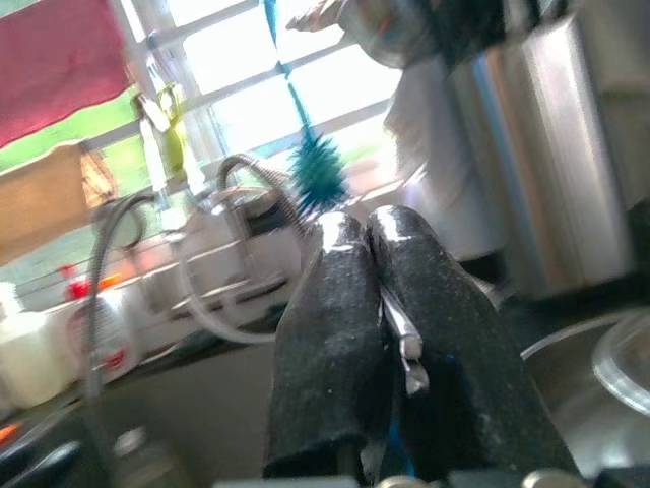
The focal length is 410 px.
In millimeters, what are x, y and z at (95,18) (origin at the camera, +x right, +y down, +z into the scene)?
(-340, -331, 617)

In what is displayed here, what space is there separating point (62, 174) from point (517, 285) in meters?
0.670

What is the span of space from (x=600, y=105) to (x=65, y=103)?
0.706 metres

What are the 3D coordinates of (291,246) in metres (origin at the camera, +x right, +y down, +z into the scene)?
(-0.043, 0.013, 0.598)

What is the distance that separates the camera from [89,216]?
0.657 meters

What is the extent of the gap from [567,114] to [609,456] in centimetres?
25.2

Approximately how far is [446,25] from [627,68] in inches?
7.31

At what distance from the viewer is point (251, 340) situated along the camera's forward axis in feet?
1.817

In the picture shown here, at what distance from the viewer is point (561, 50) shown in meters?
0.320

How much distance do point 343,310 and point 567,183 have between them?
1.124 feet

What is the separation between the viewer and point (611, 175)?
1.090 feet

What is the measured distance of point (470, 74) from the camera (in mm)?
350

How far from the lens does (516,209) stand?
1.158ft

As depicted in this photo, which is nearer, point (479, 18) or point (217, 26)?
point (479, 18)

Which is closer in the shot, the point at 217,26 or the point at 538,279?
the point at 538,279

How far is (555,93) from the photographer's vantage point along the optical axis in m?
0.326

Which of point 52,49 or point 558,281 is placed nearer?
point 558,281

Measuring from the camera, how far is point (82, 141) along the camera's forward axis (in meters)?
0.644

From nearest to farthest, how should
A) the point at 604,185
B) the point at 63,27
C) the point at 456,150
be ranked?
the point at 604,185, the point at 456,150, the point at 63,27

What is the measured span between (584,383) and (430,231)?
222mm

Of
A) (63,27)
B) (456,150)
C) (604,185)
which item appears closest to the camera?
(604,185)

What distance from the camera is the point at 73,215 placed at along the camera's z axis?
65.5cm

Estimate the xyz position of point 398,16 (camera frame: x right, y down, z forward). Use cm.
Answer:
(8.3, -23.6, 43.4)
